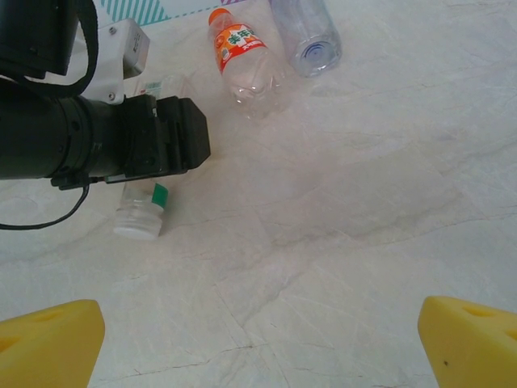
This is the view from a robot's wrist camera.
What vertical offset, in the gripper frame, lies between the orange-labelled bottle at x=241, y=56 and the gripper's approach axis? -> 5.7cm up
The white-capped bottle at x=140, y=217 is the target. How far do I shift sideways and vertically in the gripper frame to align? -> 10.0cm to the left and 6.4cm down
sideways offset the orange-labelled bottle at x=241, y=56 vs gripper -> 1.6cm to the left
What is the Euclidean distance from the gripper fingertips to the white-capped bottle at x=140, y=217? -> 20.4cm
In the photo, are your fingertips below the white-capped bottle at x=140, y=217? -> yes
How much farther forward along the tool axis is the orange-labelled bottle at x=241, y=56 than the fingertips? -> 25.9cm
